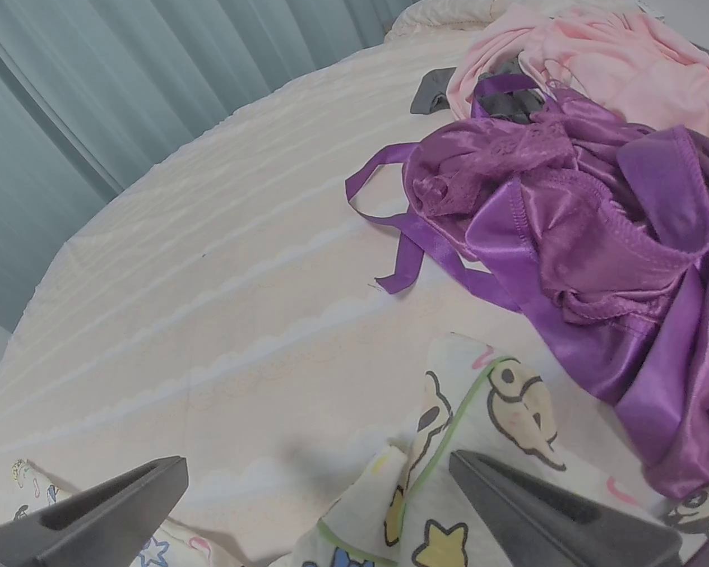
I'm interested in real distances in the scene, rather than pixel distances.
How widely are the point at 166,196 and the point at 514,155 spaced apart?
1.918 feet

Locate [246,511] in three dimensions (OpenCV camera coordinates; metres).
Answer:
(-0.048, 0.108, 0.106)

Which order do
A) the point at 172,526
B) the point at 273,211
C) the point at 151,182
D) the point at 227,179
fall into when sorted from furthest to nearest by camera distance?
the point at 151,182 → the point at 227,179 → the point at 273,211 → the point at 172,526

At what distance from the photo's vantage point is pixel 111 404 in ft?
0.596

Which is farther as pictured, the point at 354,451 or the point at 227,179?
the point at 227,179

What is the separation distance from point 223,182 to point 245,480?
400 mm

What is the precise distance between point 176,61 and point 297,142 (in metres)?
0.967

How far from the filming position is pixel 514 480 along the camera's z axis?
0.210 ft

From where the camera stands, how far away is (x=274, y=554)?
0.092 metres

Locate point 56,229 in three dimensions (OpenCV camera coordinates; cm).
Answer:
(-143.2, -31.6, 97.2)

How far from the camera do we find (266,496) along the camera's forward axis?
11.0 cm

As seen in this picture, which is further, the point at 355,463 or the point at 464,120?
the point at 464,120

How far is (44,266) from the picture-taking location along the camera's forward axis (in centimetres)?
102.7

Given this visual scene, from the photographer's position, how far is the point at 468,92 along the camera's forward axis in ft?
0.816

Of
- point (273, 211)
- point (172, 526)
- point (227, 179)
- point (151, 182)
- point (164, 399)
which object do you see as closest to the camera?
point (172, 526)

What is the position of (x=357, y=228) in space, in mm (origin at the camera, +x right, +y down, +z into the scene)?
(3, -41, 216)

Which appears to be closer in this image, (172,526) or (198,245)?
(172,526)

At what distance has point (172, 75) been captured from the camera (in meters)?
0.855

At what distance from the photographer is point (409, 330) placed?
149 mm

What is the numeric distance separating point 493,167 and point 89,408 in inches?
14.36

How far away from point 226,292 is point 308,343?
10.0cm

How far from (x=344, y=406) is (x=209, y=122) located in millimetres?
1271

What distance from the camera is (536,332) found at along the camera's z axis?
12.8 cm
